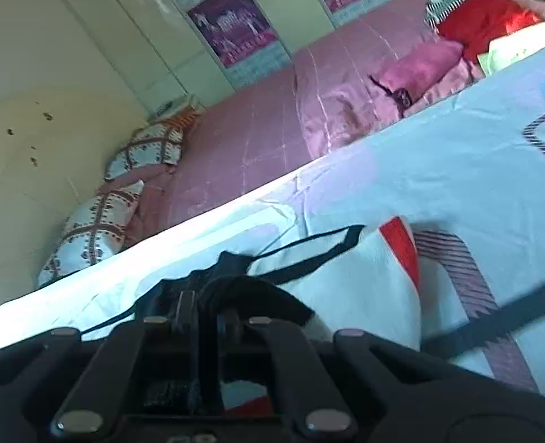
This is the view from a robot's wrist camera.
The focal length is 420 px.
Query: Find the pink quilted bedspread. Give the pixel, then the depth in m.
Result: (263, 113), 1.71 metres
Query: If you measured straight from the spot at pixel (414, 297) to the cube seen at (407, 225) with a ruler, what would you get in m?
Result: There isn't a cube in this view.
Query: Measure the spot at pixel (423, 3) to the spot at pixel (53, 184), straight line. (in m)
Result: 1.79 metres
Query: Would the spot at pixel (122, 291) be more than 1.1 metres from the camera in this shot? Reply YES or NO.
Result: NO
